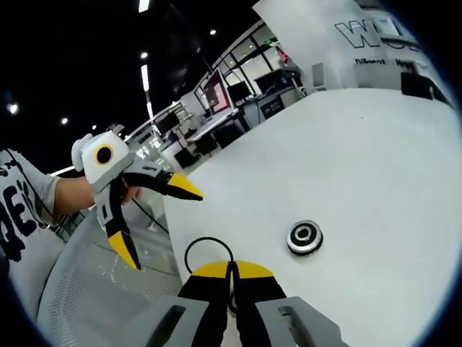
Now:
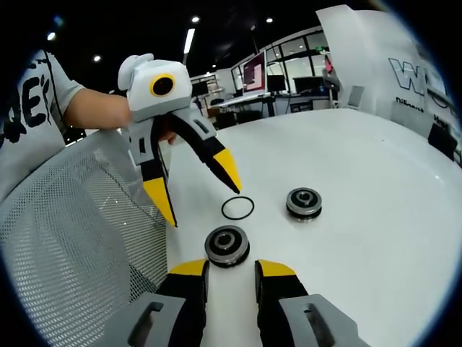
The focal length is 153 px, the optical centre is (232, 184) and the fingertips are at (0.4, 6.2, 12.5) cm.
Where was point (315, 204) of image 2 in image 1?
[316, 236]
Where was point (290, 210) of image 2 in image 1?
[292, 250]
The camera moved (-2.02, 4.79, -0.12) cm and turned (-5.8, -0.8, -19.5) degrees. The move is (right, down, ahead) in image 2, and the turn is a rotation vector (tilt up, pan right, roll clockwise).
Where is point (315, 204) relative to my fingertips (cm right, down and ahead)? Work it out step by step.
In image 1: (316, 236)
Lens distortion: too large to triangulate
Depth by eye: about 14.6 cm
Right of the camera: about 9.0 cm
Down from the camera: about 2.2 cm
Offset = (right, down, depth) - fingertips = (9.0, 2.2, 14.6) - (0.4, 6.2, 12.5) = (8.6, -4.0, 2.1) cm
Between the fingers? no
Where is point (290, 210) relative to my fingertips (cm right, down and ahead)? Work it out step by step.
In image 1: (292, 250)
Lens distortion: too large to triangulate
Depth by eye: about 15.7 cm
Right of the camera: about 6.4 cm
Down from the camera: about 2.8 cm
Offset = (right, down, depth) - fingertips = (6.4, 2.8, 15.7) - (0.4, 6.2, 12.5) = (6.0, -3.4, 3.2) cm
Between the fingers? no
